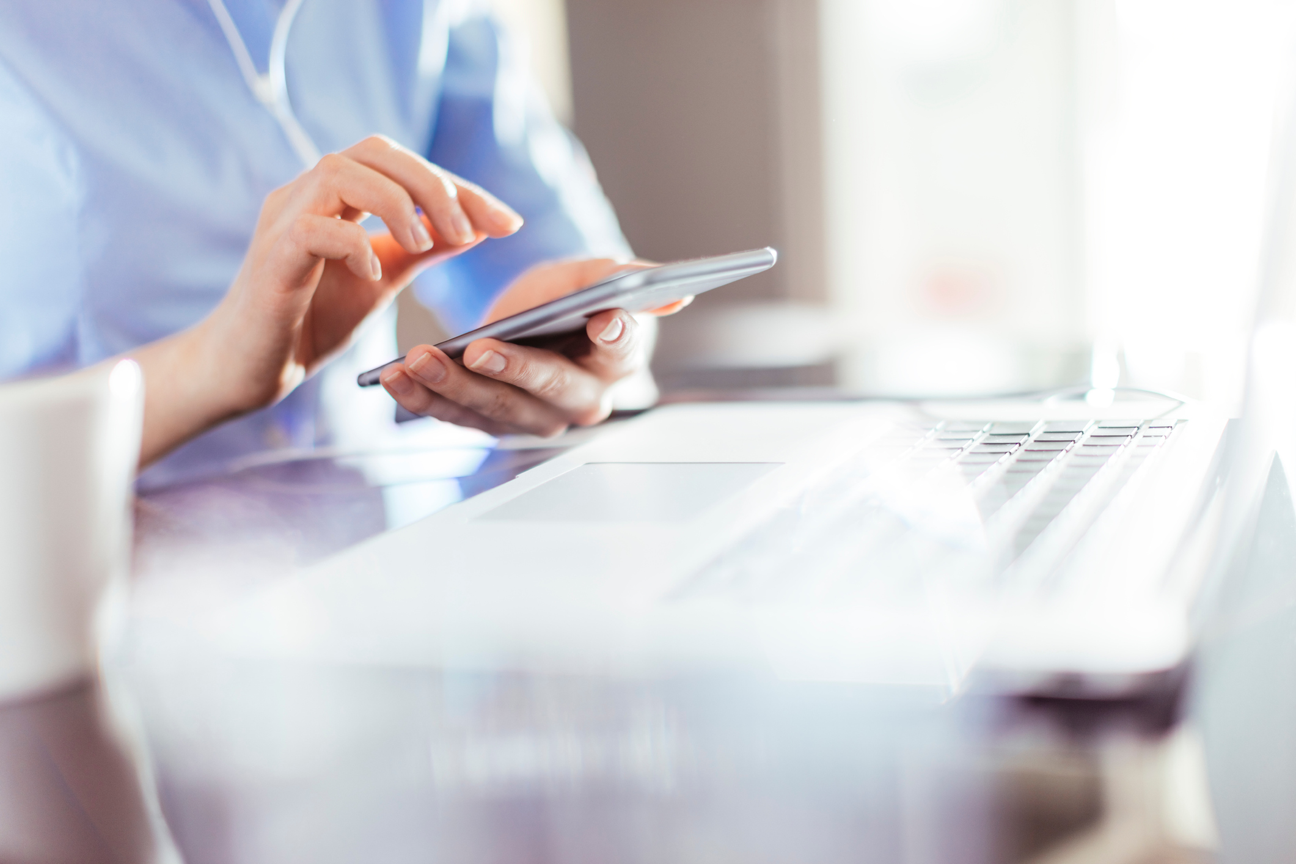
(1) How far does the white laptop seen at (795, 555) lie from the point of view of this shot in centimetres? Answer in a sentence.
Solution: It's 33.3 cm away.
